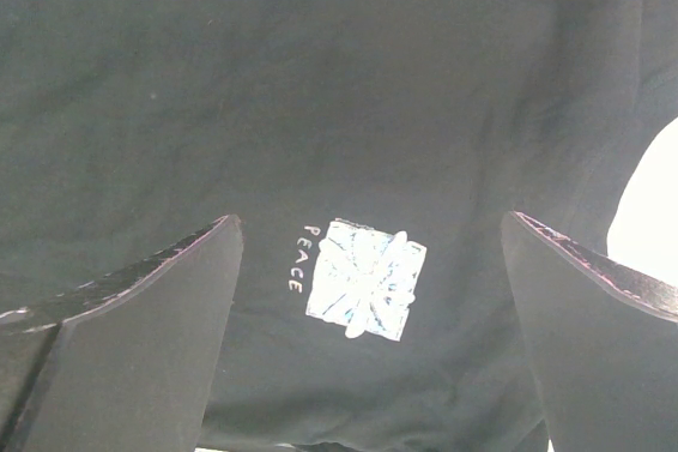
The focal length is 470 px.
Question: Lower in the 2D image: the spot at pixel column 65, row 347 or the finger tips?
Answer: the spot at pixel column 65, row 347

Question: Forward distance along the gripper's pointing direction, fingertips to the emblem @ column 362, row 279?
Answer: 6.2 centimeters

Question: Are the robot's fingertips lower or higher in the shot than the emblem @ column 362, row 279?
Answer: higher

